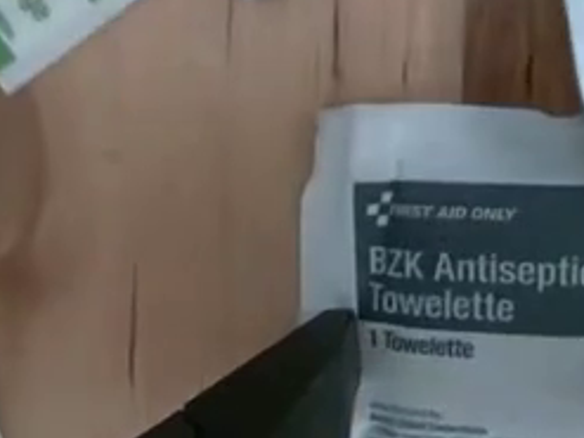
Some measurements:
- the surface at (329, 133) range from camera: 97 millimetres
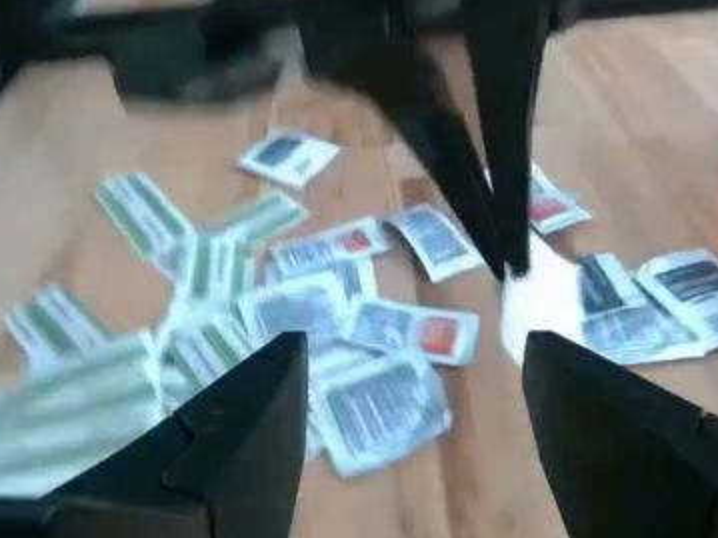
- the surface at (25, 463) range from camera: 270 millimetres
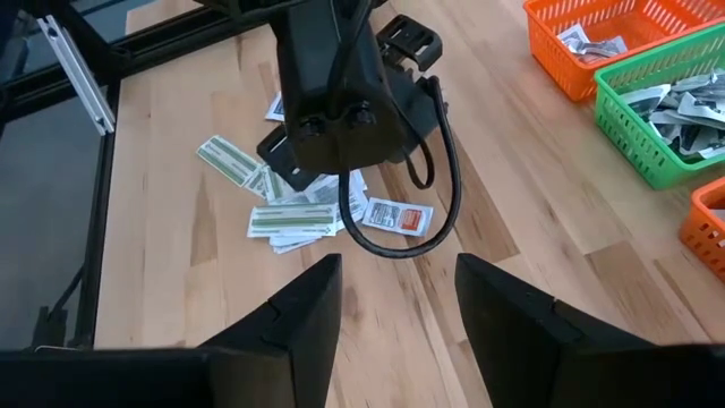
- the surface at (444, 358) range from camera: 284 millimetres
